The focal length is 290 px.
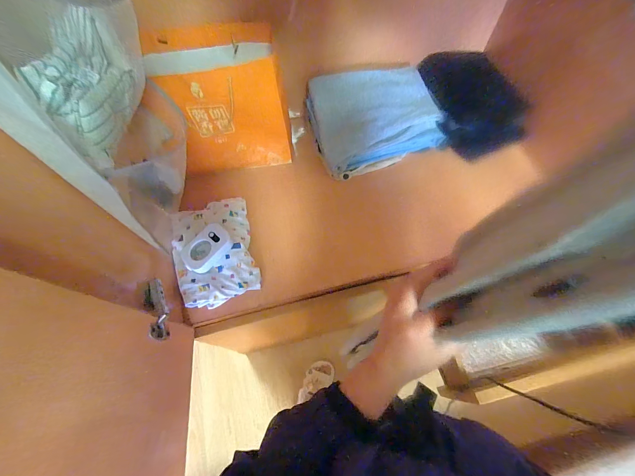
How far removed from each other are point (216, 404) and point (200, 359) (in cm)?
18.4

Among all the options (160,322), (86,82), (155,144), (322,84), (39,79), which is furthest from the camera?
(322,84)

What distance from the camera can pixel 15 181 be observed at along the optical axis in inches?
13.25

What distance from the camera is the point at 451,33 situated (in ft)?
2.574

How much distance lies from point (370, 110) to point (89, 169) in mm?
588

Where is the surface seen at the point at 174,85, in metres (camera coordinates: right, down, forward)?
(-0.281, -0.300, 0.563)

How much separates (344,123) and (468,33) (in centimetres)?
46.2

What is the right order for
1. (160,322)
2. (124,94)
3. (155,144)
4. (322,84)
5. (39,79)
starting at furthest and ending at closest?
(322,84) → (155,144) → (160,322) → (124,94) → (39,79)

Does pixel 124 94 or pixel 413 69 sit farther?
pixel 413 69

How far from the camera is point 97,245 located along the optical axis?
1.489ft

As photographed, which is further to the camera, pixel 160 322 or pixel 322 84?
pixel 322 84

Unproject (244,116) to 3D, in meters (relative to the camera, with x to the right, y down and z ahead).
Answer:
(-0.164, -0.275, 0.649)

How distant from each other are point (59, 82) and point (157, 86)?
272 mm

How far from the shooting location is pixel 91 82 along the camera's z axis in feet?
1.161

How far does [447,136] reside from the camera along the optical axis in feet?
2.462

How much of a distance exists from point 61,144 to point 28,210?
3.80 inches

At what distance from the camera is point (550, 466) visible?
2.460 feet

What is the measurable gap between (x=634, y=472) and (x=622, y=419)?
0.207 m

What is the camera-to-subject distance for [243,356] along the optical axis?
3.910 ft

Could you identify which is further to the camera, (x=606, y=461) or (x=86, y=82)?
(x=606, y=461)

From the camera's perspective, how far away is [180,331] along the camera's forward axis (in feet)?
1.867

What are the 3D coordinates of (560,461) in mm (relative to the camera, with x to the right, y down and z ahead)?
(636, 587, 752)

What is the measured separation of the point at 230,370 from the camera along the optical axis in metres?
1.163
